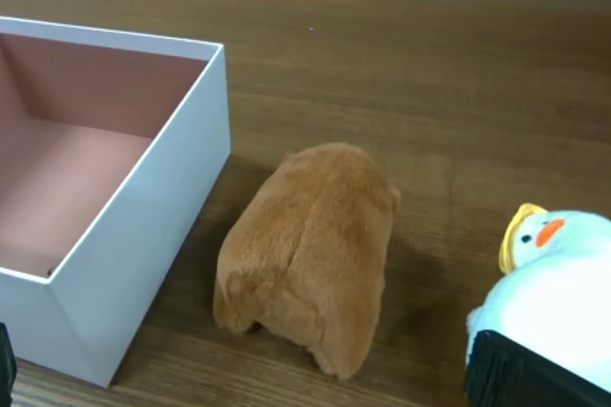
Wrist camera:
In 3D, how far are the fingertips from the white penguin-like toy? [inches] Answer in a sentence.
It measures 5.8 in.
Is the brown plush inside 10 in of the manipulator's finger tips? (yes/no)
yes
